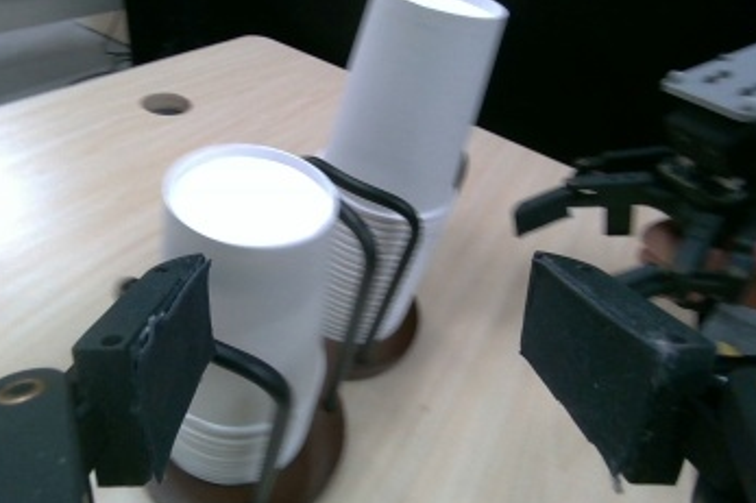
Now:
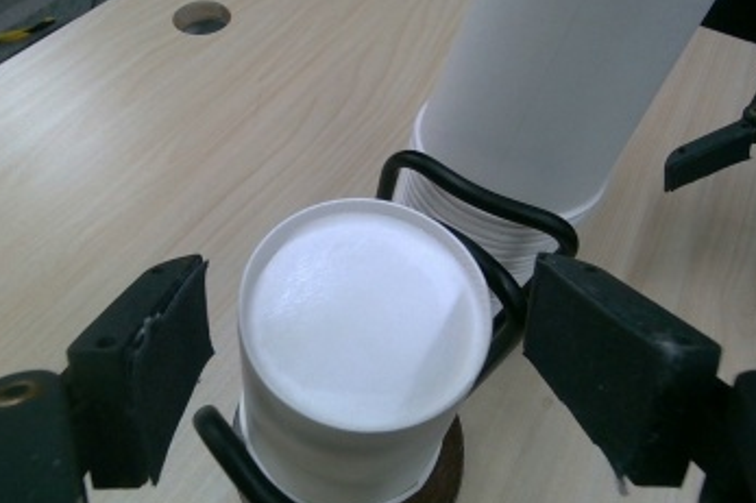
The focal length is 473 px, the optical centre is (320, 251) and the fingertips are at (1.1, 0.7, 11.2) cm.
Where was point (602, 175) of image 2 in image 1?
[444, 186]
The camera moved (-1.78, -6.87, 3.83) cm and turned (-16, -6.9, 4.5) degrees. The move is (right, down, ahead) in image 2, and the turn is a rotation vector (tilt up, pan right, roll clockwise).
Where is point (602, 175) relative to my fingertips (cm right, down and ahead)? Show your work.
In image 1: (444, 186)
Lens distortion: small
Corrected for the turn = (444, 186) rotated by (16, 6.9, -4.5) degrees = (510, 22)
Parallax in y = 22 - 175 = -153 px
Pixels from centre = 22 - 251 = -229 px
Depth = (focal length · move down - pixels from centre · move ahead) / parallax = (473 · (-6.87) - (-229) · 3.83) / (-153) = (-3249.51 - (-877.07)) / (-153) = -2372.44 / (-153) = 15.5 cm
Right of the camera = (x - centre x) · depth / focal length = (602 - 320) · 15.5 / 473 = 9.2 cm
Down from the camera = (y - centre y) · depth / focal length = (175 - 251) · 15.5 / 473 = -2.5 cm
Offset = (right, down, depth) - fingertips = (9.2, -2.5, 15.5) - (1.1, 0.7, 11.2) = (8.1, -3.2, 4.3) cm
If I closed now, would that point be between the fingertips? no
